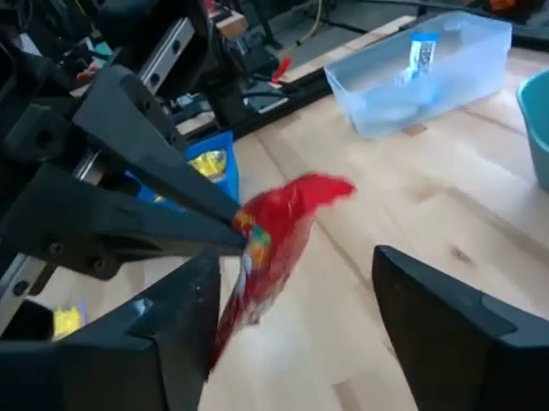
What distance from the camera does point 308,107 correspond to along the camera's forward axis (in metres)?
0.577

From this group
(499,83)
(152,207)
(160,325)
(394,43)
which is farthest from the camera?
(394,43)

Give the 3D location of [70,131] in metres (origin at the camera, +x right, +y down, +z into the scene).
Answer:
(-0.077, -0.028, 0.140)

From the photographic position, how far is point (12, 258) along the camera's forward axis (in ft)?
0.444

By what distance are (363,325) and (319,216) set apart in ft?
0.435

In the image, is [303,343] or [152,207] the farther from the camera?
[303,343]

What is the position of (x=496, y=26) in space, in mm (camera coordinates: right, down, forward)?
(241, -194, 401)

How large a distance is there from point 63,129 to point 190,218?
61 millimetres

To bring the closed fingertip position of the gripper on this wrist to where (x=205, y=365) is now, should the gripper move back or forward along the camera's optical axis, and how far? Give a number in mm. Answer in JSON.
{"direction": "back", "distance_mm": 24}

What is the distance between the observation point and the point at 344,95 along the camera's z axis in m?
0.422

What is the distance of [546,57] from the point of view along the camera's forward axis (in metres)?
0.442

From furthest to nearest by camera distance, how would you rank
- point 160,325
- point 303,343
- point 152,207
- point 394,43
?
1. point 394,43
2. point 303,343
3. point 152,207
4. point 160,325

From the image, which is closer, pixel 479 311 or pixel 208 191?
pixel 479 311

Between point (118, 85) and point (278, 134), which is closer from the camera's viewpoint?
point (118, 85)

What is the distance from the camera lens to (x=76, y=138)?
143 millimetres

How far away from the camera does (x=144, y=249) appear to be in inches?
5.71

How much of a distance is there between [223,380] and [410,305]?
0.219 metres

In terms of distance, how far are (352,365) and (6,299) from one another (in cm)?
19.7

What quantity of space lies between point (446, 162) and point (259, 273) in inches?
12.41

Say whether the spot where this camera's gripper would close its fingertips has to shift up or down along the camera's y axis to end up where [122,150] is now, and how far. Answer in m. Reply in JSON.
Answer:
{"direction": "up", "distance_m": 0.037}

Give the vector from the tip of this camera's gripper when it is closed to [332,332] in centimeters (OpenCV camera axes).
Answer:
(3.1, 7.3, 15.8)

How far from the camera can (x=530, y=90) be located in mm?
275

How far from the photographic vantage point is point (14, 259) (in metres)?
0.135

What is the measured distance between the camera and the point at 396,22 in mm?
733

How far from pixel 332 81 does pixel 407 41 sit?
0.126 meters

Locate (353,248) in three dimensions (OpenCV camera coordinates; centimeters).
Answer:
(6.8, 3.7, 32.2)

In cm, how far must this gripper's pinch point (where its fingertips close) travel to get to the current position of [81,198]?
8.0
